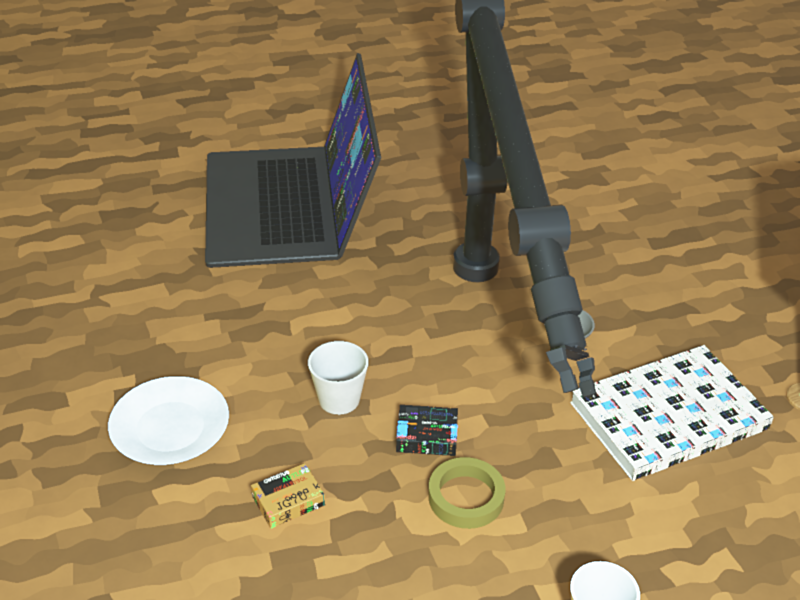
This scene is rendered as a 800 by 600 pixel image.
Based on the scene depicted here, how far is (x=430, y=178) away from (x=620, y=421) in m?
0.70

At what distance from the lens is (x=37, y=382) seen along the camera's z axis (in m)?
1.65

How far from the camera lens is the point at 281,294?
1817mm

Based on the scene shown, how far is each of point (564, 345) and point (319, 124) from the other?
3.535ft

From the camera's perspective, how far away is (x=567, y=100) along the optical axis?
2.31 metres

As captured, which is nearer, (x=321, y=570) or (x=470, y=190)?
(x=321, y=570)

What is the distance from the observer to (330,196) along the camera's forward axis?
2.01 meters

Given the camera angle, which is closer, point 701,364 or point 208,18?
point 701,364

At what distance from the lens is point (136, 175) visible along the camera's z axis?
2069 mm

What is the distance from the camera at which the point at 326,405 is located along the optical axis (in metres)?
1.61

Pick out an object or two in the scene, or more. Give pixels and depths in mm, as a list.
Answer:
- cup (338,369): 1642 mm

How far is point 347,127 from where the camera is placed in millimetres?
1978

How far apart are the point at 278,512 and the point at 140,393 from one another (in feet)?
1.04

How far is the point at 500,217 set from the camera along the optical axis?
1.99 metres

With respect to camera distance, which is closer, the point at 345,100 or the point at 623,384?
the point at 623,384

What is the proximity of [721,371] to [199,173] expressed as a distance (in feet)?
3.39

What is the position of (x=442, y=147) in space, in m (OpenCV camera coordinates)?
(0.085, -0.304, 2.163)

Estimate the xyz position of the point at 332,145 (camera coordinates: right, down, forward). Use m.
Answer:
(-0.129, -0.294, 2.067)
